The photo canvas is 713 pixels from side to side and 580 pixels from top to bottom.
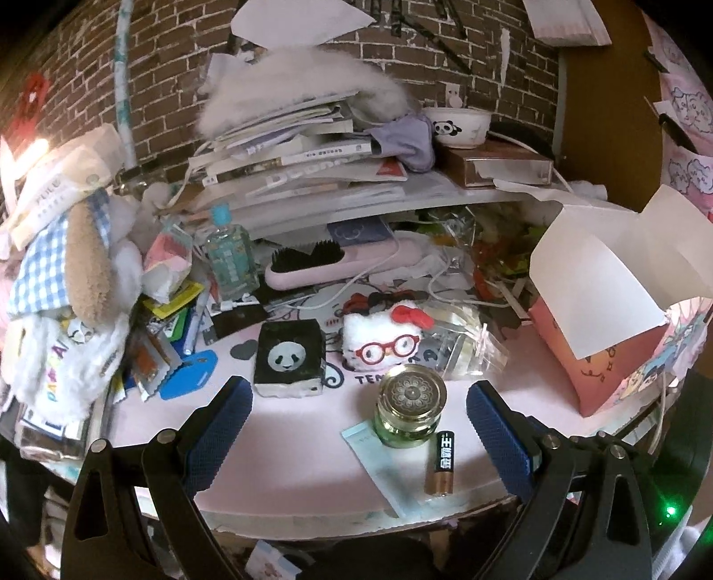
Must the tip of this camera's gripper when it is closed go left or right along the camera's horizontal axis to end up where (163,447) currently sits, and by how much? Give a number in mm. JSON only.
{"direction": "left", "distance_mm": 58}

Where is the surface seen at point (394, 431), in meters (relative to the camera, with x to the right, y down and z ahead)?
(0.025, 0.082, 0.162)

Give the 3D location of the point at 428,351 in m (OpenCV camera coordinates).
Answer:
(0.063, 0.041, 0.234)

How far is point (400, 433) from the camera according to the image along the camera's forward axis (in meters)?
0.16

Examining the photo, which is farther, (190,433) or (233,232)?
(233,232)

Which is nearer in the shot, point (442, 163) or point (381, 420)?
point (381, 420)

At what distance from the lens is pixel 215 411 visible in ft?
0.27

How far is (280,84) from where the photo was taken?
324mm

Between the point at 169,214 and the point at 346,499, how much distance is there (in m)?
0.45

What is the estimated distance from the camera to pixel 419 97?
501 mm

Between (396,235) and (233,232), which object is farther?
(396,235)

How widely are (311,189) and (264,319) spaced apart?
17.4 cm

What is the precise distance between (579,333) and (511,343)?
0.365 ft

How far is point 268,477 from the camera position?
0.16 meters

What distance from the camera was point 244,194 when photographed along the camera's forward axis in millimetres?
313

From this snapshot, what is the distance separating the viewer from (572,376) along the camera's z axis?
19.5cm

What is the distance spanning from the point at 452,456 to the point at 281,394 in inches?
5.43

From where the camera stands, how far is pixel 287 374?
0.679 ft

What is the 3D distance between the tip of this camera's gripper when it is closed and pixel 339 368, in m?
0.11

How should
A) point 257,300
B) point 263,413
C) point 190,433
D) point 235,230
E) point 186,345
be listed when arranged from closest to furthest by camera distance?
1. point 190,433
2. point 263,413
3. point 186,345
4. point 235,230
5. point 257,300

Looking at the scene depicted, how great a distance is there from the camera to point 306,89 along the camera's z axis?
337mm

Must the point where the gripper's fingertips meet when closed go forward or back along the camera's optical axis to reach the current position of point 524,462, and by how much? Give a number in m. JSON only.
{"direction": "back", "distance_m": 0.072}

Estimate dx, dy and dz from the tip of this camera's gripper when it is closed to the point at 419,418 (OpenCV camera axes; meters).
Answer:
(0.038, 0.033, 0.021)

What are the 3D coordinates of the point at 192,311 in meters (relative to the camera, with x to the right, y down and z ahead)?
(-0.188, 0.008, 0.276)

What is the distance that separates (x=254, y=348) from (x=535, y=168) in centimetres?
44.4

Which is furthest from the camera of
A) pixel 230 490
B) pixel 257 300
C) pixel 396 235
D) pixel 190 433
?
pixel 396 235

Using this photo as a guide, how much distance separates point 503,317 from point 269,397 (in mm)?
253
